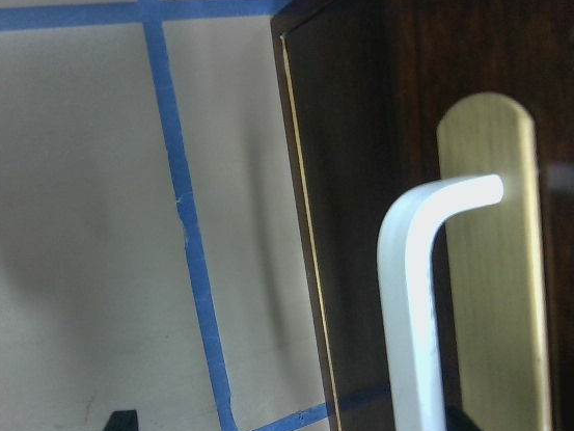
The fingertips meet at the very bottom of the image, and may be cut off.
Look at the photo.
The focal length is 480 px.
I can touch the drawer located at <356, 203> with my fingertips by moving 1.5 inches to the right, 2.7 inches up and 2.7 inches forward.
